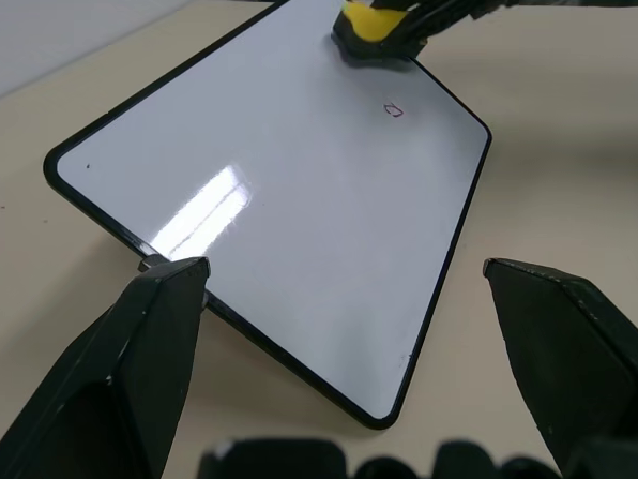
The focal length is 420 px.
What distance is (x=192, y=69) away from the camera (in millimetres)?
230

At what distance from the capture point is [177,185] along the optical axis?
0.197 metres

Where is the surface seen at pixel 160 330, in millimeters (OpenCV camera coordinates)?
(-27, 16, 72)

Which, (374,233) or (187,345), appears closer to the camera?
(187,345)

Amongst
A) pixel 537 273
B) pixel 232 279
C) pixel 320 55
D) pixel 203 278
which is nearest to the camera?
pixel 537 273

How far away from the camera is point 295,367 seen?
194 millimetres

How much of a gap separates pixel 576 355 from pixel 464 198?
0.837 feet

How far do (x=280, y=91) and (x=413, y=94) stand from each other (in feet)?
0.420

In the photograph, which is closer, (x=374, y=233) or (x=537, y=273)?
(x=537, y=273)

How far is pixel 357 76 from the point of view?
12.13 inches

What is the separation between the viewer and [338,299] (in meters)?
0.220

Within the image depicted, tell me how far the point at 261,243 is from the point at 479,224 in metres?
0.171

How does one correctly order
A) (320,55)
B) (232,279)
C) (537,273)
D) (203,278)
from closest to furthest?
(537,273) < (203,278) < (232,279) < (320,55)

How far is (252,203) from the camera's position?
0.216 metres

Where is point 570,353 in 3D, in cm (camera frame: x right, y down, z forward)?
(4.3, 1.9, 7.2)

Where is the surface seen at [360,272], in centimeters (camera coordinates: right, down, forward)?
(2.3, 1.8, 23.4)

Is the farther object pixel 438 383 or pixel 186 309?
pixel 438 383

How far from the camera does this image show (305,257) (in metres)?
0.220

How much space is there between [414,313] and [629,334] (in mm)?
179

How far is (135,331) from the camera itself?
64mm

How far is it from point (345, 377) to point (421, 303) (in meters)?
0.070

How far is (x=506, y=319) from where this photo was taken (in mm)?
95

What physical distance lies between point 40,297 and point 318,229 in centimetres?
21.6
